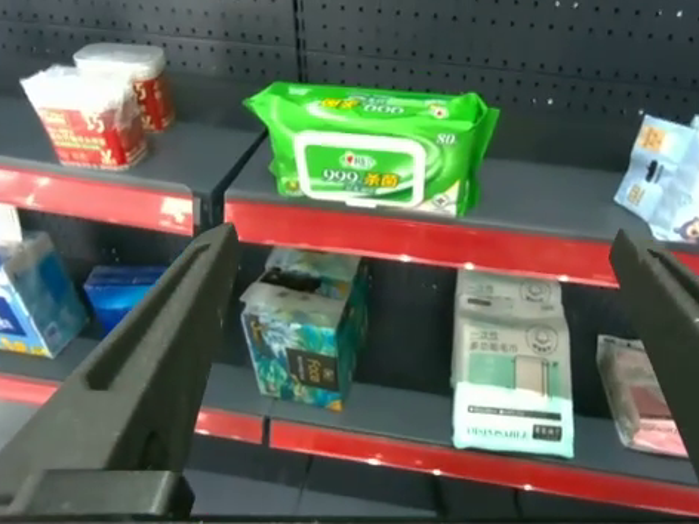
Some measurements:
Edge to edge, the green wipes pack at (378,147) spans 4 inches.
